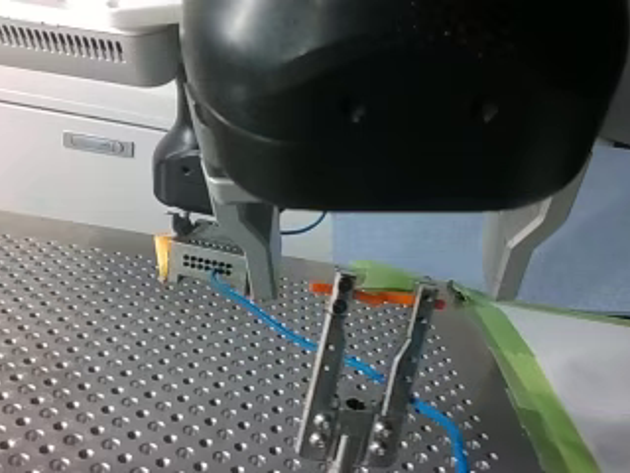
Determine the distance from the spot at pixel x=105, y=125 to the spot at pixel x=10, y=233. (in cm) 51 cm
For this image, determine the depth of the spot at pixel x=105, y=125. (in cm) 105 cm
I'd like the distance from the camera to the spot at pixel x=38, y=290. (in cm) 48 cm
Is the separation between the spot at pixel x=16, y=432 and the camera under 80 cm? Yep
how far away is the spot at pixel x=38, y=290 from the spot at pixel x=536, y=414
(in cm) 40 cm
